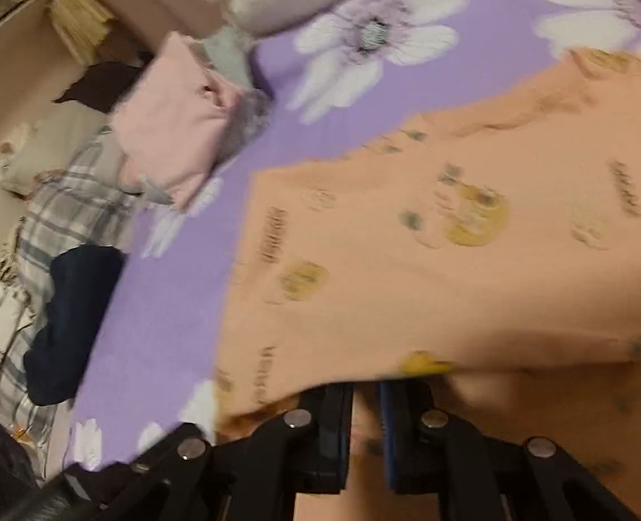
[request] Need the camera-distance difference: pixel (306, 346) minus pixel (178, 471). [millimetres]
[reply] Pixel (306, 346) sits 77 mm further back.
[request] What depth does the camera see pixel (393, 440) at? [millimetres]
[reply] About 78 mm from the camera.
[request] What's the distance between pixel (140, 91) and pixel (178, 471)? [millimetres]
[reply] Around 569 mm, point to point.
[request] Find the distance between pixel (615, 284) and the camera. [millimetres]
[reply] Depth: 80 mm.
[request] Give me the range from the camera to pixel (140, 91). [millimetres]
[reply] Its depth is about 456 mm.
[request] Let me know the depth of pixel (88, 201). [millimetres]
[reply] Close to 779 mm.
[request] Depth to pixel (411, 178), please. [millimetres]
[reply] Estimated at 162 mm.
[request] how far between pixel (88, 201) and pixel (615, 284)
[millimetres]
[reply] Estimated: 1028 mm.
